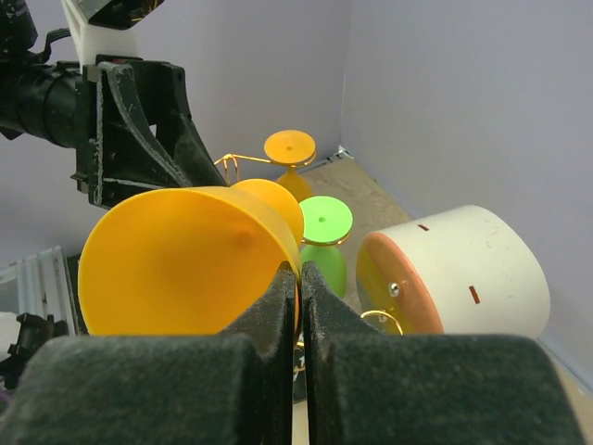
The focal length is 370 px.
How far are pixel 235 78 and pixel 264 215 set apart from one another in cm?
68.1

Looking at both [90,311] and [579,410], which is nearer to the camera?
[90,311]

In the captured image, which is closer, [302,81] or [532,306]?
[532,306]

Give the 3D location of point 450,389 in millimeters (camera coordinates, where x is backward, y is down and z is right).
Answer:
(-31, 14, 13)

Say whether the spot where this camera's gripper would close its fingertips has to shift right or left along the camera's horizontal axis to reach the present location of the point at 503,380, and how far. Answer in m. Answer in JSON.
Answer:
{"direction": "right", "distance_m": 0.019}

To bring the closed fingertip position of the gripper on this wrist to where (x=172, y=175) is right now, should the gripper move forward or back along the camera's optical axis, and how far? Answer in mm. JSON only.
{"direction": "forward", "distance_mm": 108}

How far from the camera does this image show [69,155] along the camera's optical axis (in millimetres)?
673

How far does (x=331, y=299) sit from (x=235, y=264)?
3.73 inches

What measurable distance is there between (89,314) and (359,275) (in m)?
0.517

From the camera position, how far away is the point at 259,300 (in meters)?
0.101

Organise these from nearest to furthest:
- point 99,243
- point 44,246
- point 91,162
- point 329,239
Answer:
point 99,243 → point 91,162 → point 329,239 → point 44,246

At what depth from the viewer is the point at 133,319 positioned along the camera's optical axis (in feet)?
0.503

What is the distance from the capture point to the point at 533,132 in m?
0.529

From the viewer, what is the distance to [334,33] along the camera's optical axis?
30.86 inches

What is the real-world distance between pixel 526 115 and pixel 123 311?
58.8 cm

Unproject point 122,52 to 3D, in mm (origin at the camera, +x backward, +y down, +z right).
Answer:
(-259, -126, -129)

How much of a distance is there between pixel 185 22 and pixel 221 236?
591mm

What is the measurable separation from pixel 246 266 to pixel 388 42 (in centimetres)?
68.1

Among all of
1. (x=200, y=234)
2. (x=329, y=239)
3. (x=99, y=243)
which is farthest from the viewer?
(x=329, y=239)

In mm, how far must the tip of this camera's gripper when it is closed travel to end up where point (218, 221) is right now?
51

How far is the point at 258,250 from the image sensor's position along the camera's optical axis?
18.5 centimetres

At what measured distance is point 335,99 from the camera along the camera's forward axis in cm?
91.5

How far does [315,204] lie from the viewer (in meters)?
0.470

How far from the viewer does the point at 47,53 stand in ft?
0.886

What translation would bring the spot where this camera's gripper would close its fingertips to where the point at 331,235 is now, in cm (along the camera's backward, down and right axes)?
(-28.8, -0.5, 3.5)

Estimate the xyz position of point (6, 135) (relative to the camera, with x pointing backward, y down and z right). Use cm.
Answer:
(-28.6, -7.3, -23.5)

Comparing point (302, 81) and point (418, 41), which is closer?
point (418, 41)
